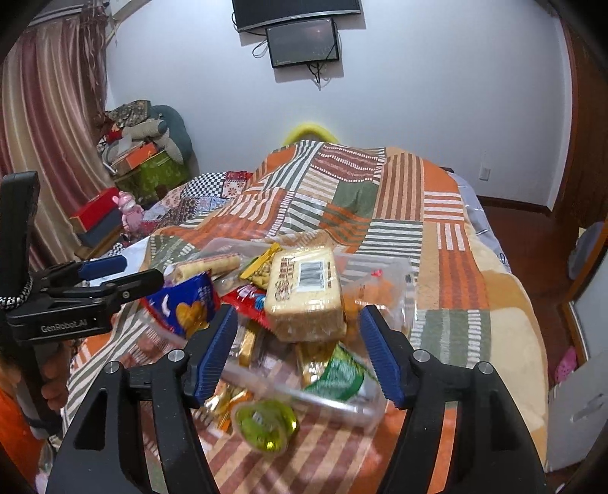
<question>Give the pixel coordinates of the bed. Not visible? Then just say "can't see it".</question>
<answer>(448,243)</answer>
